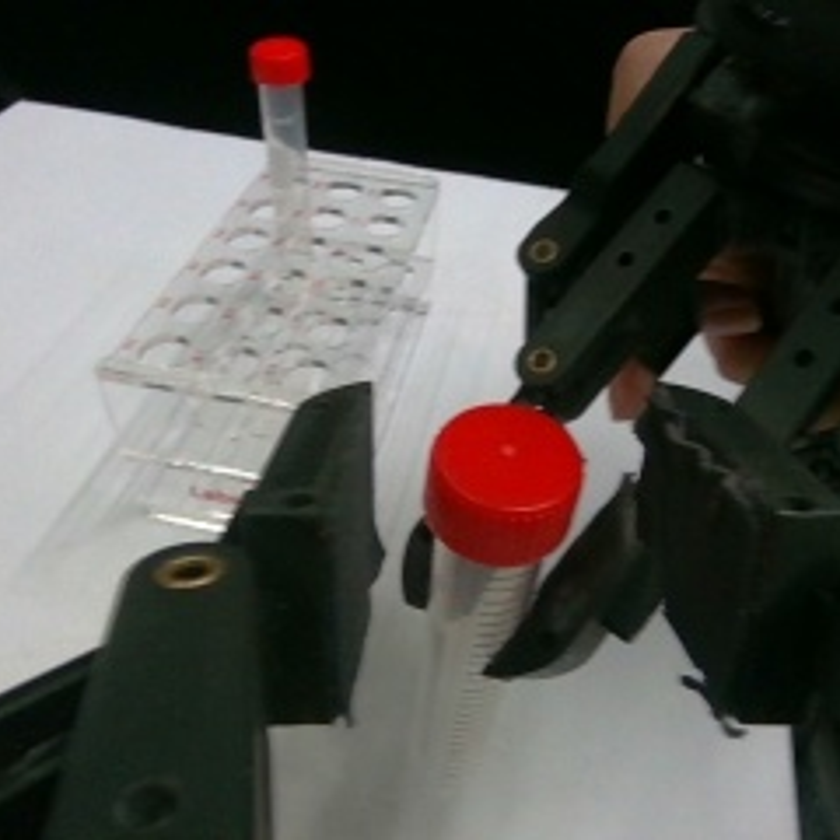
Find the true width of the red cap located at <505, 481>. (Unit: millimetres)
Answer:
19 mm
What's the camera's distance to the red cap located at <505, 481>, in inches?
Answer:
3.8 in
